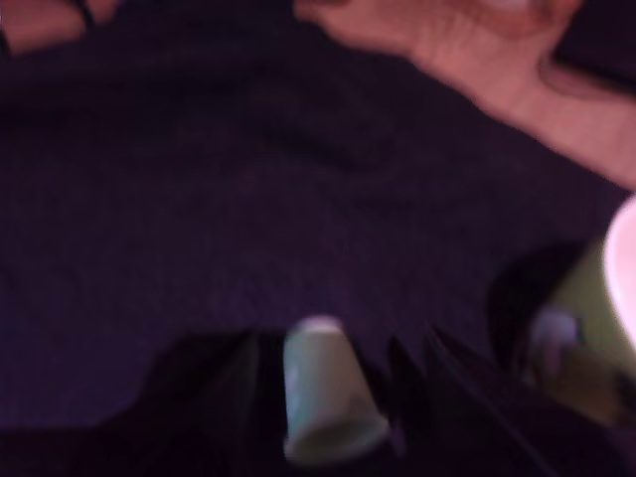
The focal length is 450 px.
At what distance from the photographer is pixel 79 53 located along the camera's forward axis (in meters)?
0.215

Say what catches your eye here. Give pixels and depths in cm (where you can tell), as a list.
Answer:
- tapered capsule [324,393]
- coffee cup [602,318]: 11.4 cm

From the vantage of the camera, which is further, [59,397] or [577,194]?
[577,194]

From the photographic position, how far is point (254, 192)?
0.703 feet

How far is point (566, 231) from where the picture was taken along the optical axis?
209 mm

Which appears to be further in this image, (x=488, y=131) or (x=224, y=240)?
(x=488, y=131)

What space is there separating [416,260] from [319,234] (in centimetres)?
4.5

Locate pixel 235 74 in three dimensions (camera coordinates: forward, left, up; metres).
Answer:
(0.227, 0.043, 0.085)

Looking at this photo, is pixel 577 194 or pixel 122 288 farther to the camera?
pixel 577 194

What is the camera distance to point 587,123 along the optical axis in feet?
0.896

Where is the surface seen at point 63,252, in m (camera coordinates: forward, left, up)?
(0.190, 0.108, -0.004)

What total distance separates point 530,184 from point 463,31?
163mm

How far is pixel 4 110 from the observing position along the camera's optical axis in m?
0.212

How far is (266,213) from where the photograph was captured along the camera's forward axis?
20.8cm

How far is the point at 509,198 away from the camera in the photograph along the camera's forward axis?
0.208m

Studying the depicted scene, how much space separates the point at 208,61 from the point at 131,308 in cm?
12.6

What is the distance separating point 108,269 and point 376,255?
4.47 inches

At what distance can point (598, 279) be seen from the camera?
0.117 meters
